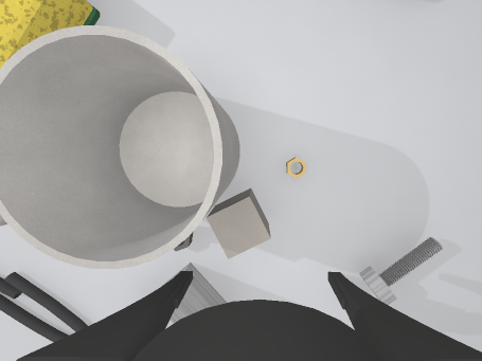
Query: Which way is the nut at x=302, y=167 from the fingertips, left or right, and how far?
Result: 0.029 m to the right
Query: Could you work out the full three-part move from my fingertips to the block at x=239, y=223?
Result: 0.012 m to the left, 0.014 m up, 0.030 m forward
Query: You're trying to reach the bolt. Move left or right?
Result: Right
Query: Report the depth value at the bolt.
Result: Approximately 0.154 m
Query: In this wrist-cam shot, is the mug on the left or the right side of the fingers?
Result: Left
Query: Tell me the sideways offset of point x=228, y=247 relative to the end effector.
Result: 0.020 m to the left
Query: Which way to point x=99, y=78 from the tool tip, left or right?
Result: Left
